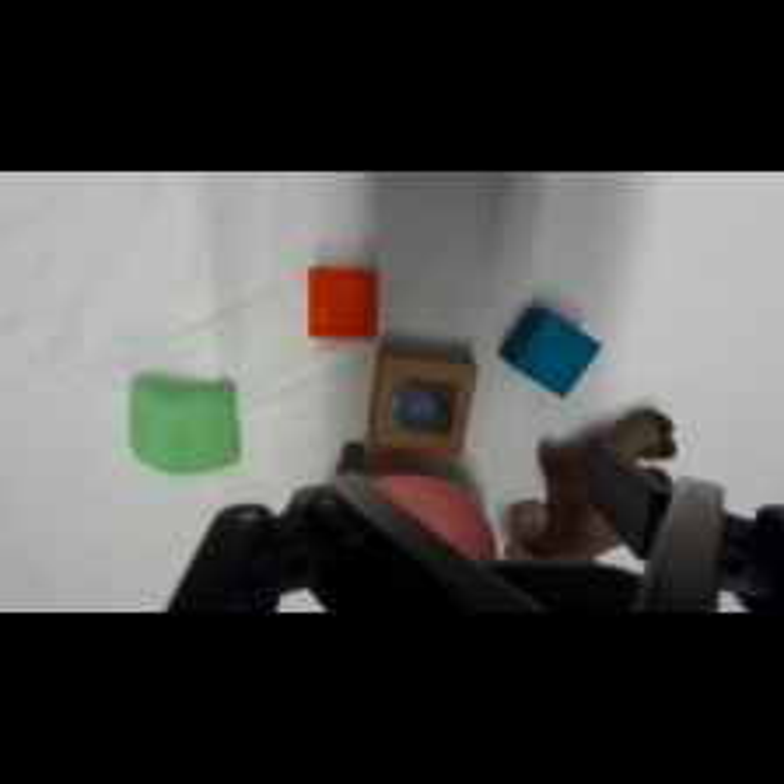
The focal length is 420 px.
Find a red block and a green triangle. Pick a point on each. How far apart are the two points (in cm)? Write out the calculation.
Red block: pixel (344, 302), depth: about 34.5 cm
Green triangle: pixel (183, 421), depth: about 38.0 cm
Gap across the image: about 17.9 cm
Depth gap = 38.0 - 34.5 = 3.5 cm
Total distance = sqrt(gap across the image^2 + depth gap^2) = sqrt(17.9^2 + 3.5^2) = 18.2 cm
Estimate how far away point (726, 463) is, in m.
0.448
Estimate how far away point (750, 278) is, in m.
0.396
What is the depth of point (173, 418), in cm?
37.4
